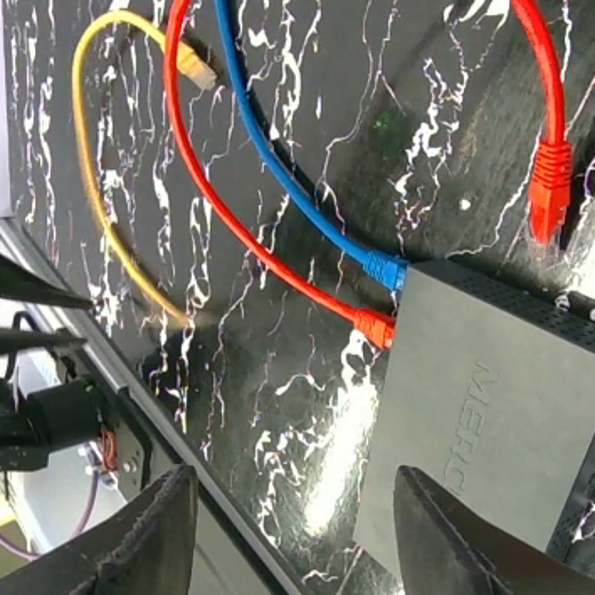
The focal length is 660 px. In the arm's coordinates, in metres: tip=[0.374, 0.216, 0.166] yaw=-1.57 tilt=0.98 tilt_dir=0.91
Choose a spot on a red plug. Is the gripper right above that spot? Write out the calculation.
Red plug: at (552, 179)
Spot straight below the gripper: (585, 365)
Offset right in the image ≈ -0.023 m
Offset up in the image ≈ 0.062 m
Image right, in the arm's axes = (cos(yaw), sin(yaw)) = (cos(-1.57), sin(-1.57)) = (0.001, -1.000)
Image up, in the arm's axes = (-sin(yaw), cos(yaw)) = (1.000, 0.001)
Move = offset right * image right + offset up * image up = -0.023 * (0.001, -1.000) + 0.062 * (1.000, 0.001) = (0.062, 0.023) m
Goal = tip + move = (0.374, 0.216) + (0.062, 0.023) = (0.436, 0.239) m
Distance to move = sqrt(0.062^2 + 0.023^2) = 0.066 m
Lined up (within 0.02 m)? 0.066 >= 0.02, so no
